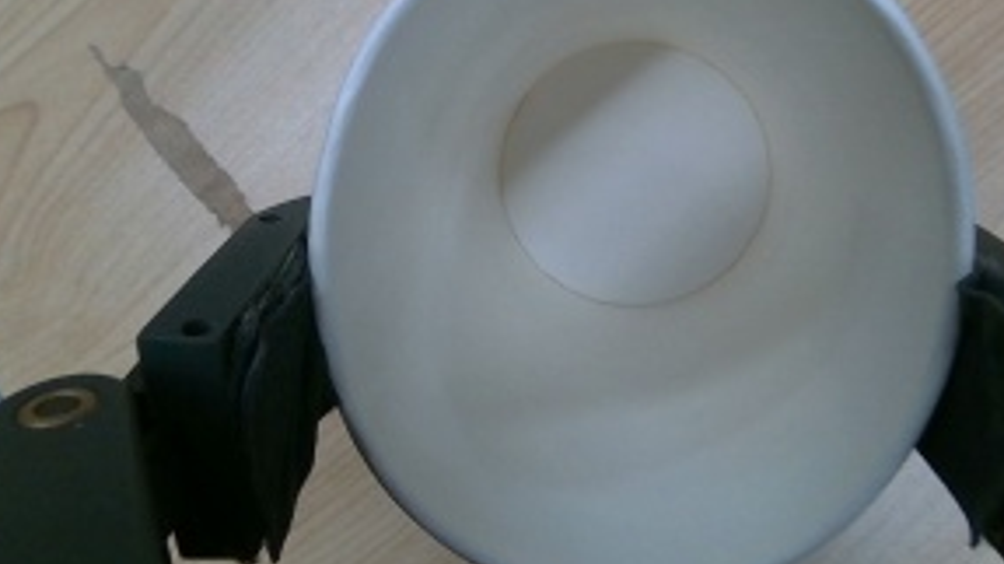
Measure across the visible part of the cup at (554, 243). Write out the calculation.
Physical size ~ 7.2 cm
Edge pixels: (313, 243), (970, 243)
Size in pixels = 970 - 313 = 657 px
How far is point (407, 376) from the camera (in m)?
0.095
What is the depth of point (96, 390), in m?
0.070
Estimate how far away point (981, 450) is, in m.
0.079
